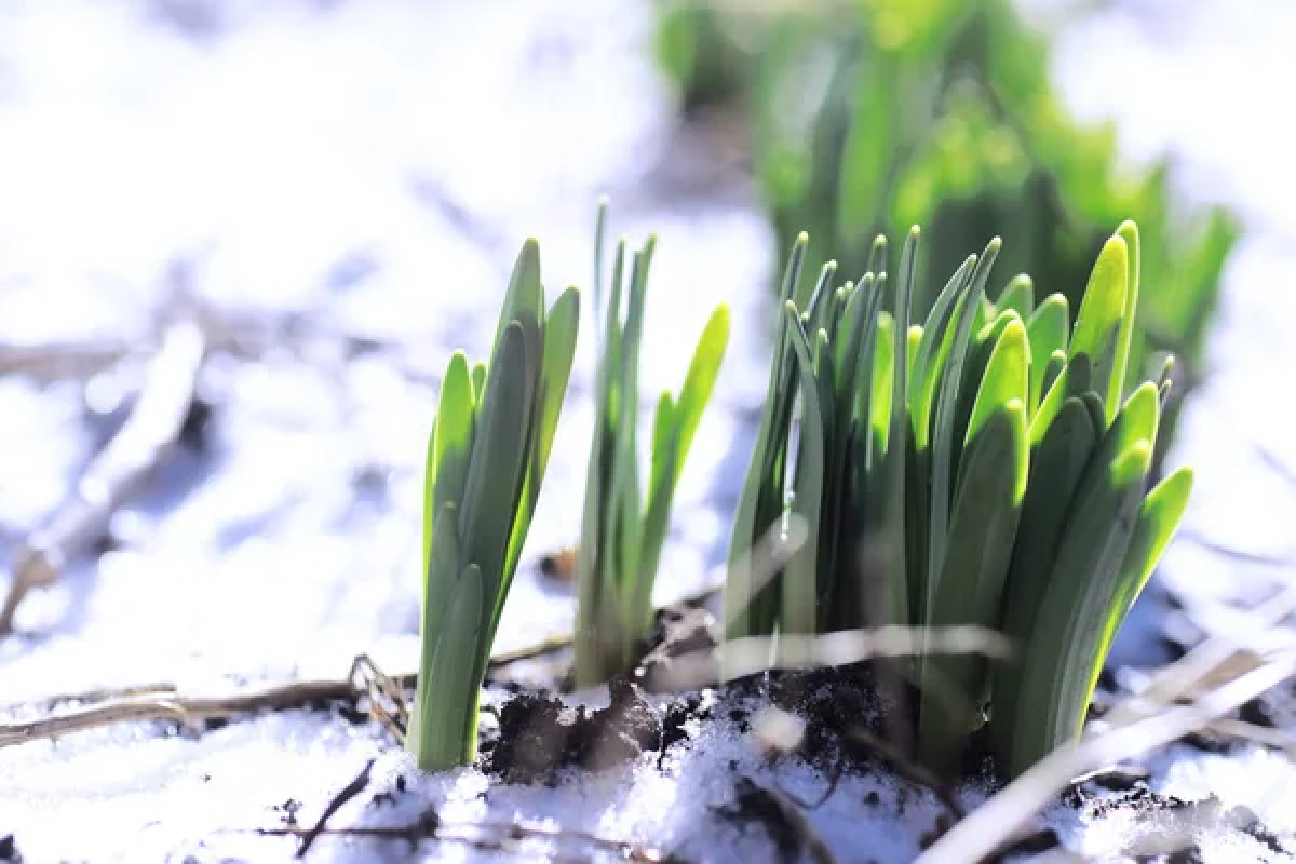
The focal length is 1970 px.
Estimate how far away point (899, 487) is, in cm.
37.9
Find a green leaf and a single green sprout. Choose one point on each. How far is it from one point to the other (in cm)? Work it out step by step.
Green leaf: pixel (763, 480), depth ≈ 39.8 cm
Single green sprout: pixel (484, 504), depth ≈ 36.7 cm
Gap in the image plane ≈ 5.4 cm
Depth gap = 39.8 - 36.7 = 3.1 cm
Total distance = √(gap in the image plane² + depth gap²) = √(5.4² + 3.1²) = 6.2 cm
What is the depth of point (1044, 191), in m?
0.529
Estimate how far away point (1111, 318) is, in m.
0.378
